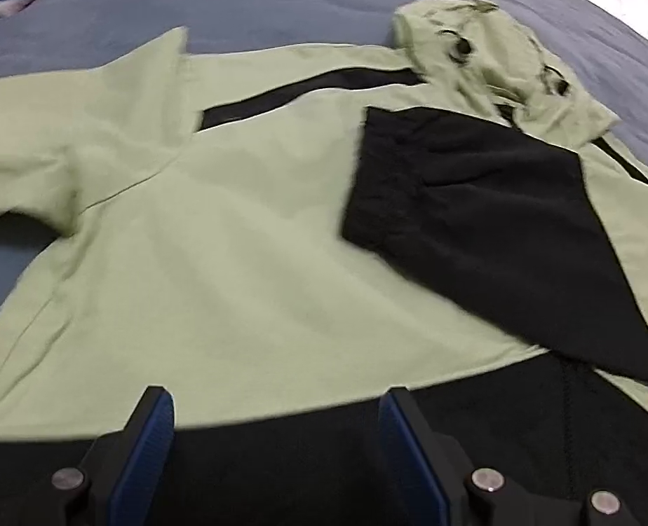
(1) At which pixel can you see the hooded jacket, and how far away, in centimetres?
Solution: <246, 235>, 20 cm
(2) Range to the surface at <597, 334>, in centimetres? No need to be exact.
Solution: 21 cm.
